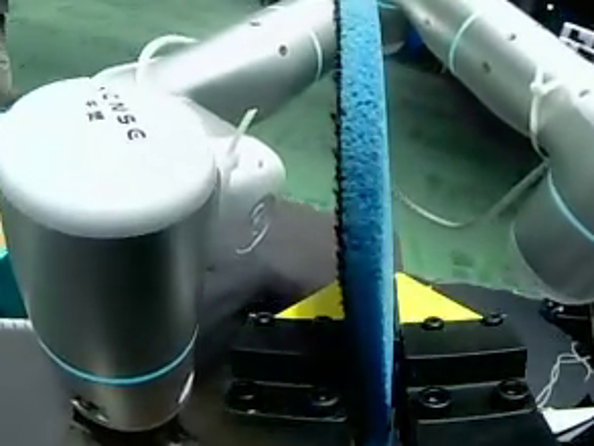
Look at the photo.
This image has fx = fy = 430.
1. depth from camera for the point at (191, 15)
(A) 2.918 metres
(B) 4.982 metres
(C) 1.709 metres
(B) 4.982 metres
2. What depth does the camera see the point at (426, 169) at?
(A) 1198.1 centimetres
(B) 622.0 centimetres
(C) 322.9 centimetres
(C) 322.9 centimetres
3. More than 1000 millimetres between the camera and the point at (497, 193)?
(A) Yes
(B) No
(A) Yes
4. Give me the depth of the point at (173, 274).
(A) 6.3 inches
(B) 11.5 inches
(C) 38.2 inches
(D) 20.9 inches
(A) 6.3 inches
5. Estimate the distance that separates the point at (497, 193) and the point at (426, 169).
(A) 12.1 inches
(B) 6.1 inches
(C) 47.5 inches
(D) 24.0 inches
(D) 24.0 inches
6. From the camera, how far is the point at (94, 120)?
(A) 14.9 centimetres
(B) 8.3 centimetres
(A) 14.9 centimetres
